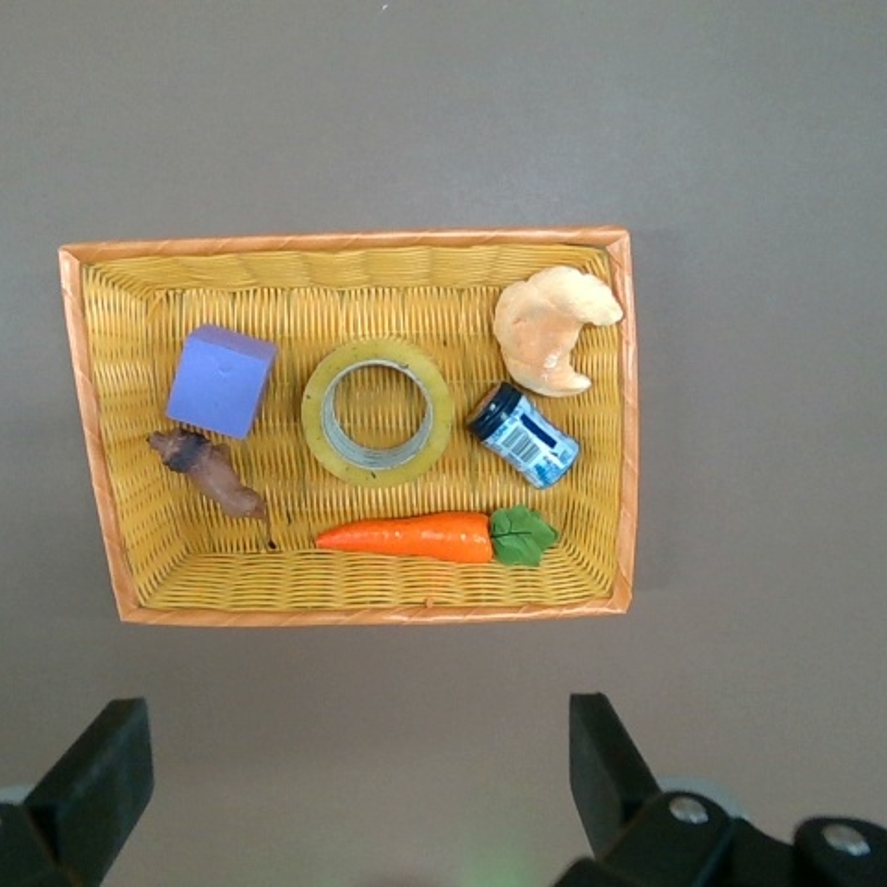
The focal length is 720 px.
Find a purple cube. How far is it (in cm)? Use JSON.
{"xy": [222, 374], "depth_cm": 50.3}
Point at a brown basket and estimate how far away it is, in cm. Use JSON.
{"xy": [307, 294], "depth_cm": 54.8}
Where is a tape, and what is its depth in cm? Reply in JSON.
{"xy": [364, 466], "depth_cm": 53.3}
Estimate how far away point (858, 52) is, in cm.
51.2
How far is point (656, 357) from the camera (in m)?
0.560
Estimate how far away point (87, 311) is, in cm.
49.2
